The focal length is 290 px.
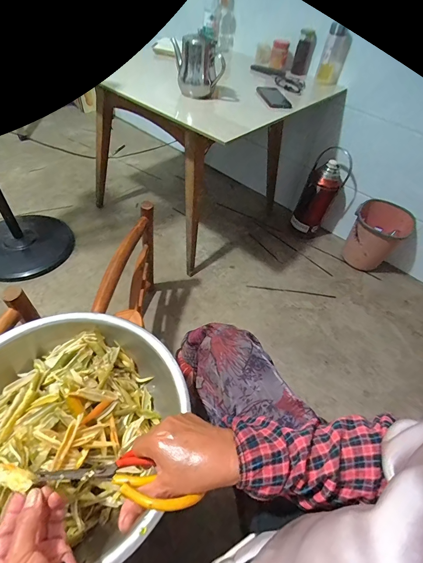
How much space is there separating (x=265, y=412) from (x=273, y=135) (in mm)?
1186

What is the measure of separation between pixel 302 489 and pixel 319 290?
1.09 meters

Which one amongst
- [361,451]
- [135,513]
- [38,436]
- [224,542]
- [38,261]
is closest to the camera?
[135,513]

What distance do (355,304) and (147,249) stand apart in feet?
3.03

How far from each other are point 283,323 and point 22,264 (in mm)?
1124

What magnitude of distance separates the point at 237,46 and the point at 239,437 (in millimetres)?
1666

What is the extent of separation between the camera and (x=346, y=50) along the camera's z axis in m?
1.07

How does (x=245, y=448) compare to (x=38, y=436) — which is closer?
(x=245, y=448)

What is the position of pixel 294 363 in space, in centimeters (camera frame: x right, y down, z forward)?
(29.6, 29.6, 104.0)

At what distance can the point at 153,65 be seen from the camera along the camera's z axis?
1.29 meters

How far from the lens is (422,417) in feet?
3.27

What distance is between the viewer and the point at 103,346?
538 mm

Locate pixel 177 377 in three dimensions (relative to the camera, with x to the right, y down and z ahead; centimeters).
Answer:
(-5.8, 16.3, 49.2)

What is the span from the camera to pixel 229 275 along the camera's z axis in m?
1.27

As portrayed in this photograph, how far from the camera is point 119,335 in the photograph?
53.3cm

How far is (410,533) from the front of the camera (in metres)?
0.21

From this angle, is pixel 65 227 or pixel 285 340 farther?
pixel 65 227

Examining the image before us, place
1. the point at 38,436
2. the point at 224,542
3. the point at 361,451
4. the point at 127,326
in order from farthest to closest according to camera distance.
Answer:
the point at 224,542 → the point at 127,326 → the point at 38,436 → the point at 361,451

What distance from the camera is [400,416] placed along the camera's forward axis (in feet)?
3.20

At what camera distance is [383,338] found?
1.17 meters

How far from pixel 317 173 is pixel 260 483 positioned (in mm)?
1282

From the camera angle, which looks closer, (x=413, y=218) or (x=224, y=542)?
(x=224, y=542)

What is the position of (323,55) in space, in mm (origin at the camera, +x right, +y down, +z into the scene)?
(419, -846, 1081)
